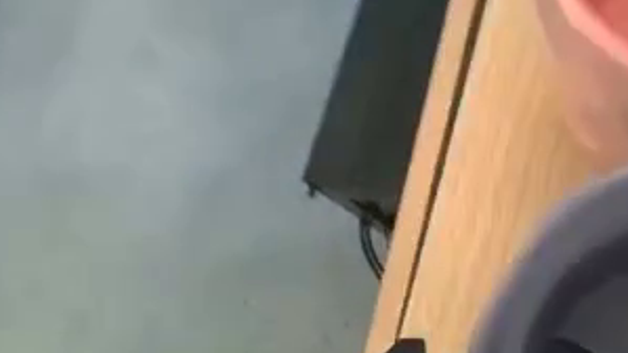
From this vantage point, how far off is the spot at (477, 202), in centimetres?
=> Roughly 20.1 centimetres from the viewpoint.
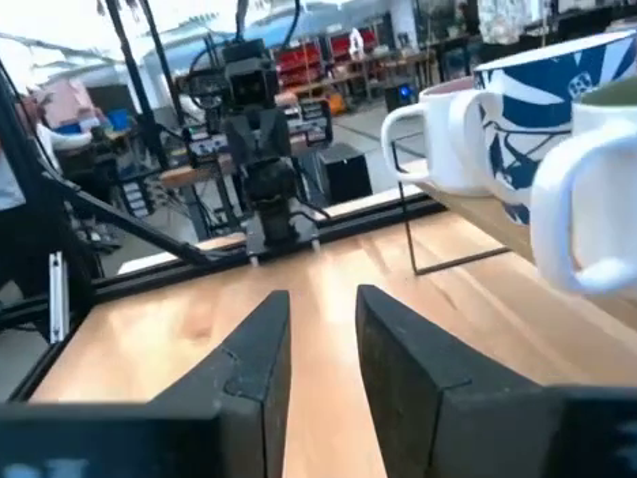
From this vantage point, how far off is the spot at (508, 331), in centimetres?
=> Roughly 44.7 centimetres from the viewpoint.
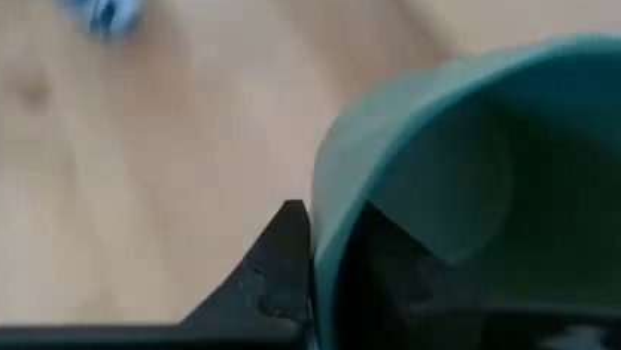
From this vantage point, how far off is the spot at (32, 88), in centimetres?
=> Roughly 45.0 centimetres from the viewpoint.
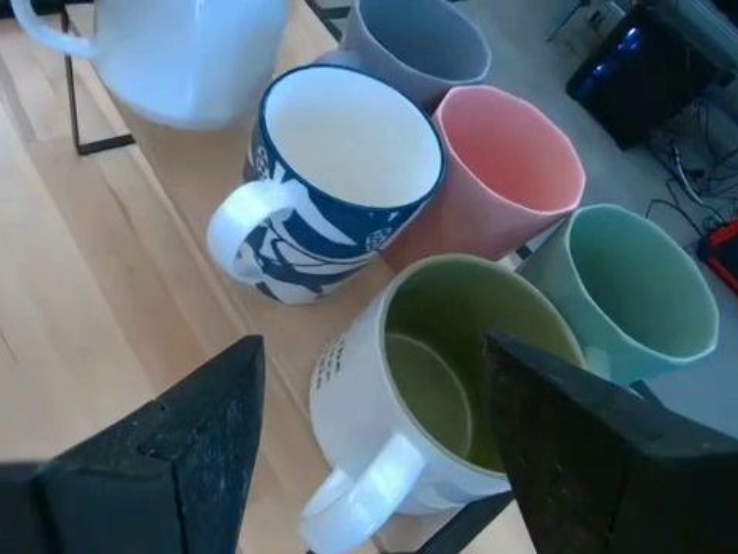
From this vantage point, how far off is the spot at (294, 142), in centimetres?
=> Roughly 19.6 centimetres from the viewpoint.
